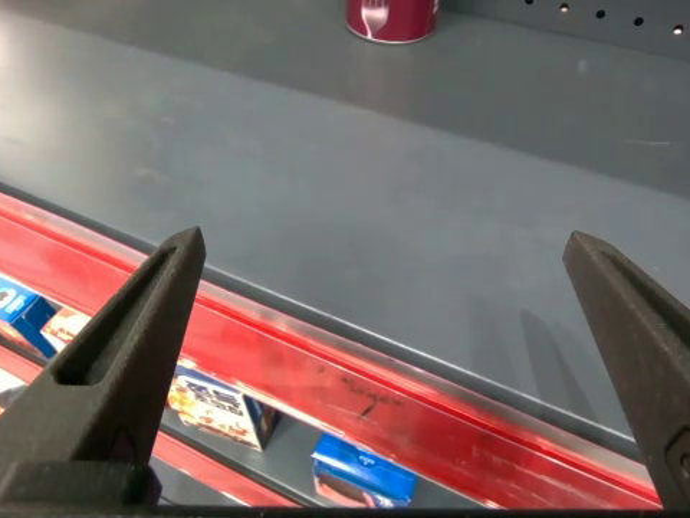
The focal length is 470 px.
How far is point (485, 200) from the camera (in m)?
0.214
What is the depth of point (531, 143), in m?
0.240
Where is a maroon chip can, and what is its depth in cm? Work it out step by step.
Position in the image: (387, 26)
Opposite edges: (347, 21), (434, 21)
Span in the image = 434 - 347 = 87 px
True span ≈ 6.3 cm
Distance = focal length × true span / span in the image = 470 × 6.3 / 87 = 34.0 cm
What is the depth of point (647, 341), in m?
0.088
